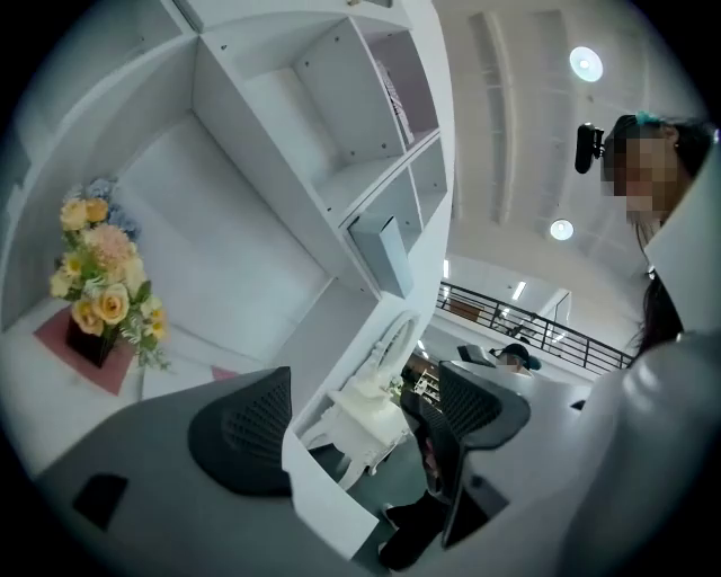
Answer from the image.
Straight-line distance, the surface at (376, 438) to the surface at (461, 254): five hundred ninety-four centimetres.
Straight-line distance, the surface at (303, 311) to the surface at (365, 160): sixty centimetres.
Straight-line distance, the surface at (290, 276) to the surface at (314, 344): twenty-five centimetres.
The surface at (345, 437) appears at a camera distance of seventy-nine centimetres.
The camera is separated from the surface at (303, 311) by sixty-six centimetres.
The distance between the lens and the surface at (365, 160) is fifty centimetres.
In terms of distance to the camera, between the surface at (290, 276) and the surface at (461, 254) the larger belongs to the surface at (461, 254).
